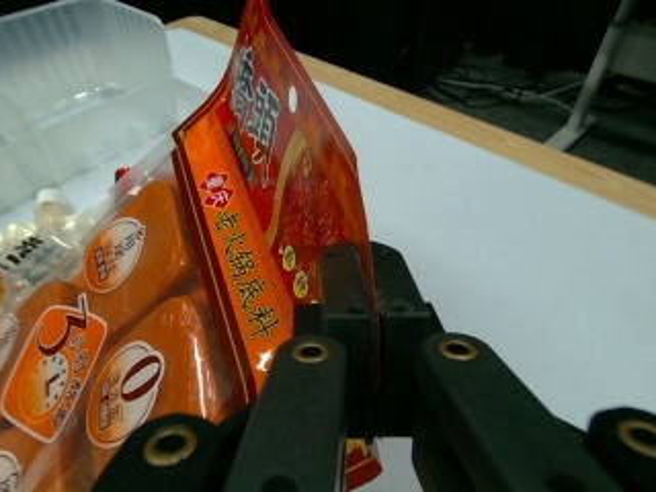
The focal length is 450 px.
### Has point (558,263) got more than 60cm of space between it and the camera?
no

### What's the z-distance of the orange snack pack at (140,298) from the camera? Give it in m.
0.16

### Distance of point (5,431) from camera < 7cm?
no

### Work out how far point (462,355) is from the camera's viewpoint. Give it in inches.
3

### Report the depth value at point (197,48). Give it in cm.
57

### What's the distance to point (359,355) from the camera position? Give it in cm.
8

